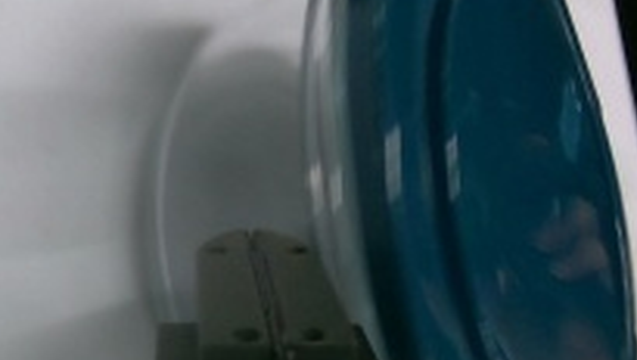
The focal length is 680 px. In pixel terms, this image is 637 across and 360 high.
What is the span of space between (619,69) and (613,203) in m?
0.436

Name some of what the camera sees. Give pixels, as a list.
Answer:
- dark blue clip-on lid [492, 212]

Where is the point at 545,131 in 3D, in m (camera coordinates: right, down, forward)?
(0.052, -0.011, 0.173)

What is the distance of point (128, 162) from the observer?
14.7 cm

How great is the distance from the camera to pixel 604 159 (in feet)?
0.645

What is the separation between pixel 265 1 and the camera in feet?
0.665

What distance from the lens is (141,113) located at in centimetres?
15.3

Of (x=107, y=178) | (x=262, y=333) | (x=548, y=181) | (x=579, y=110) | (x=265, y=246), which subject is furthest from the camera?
(x=579, y=110)

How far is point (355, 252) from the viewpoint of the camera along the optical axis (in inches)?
3.97

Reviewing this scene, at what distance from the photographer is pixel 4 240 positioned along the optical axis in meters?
0.117

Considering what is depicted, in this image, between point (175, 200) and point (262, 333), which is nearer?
point (262, 333)

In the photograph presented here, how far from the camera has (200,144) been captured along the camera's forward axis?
0.552 feet

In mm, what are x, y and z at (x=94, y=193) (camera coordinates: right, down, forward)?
(-47, 3, 138)

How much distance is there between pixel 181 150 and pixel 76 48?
36 millimetres

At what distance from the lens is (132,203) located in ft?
0.479

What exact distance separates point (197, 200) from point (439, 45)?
0.229ft

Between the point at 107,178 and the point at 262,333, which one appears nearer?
the point at 262,333
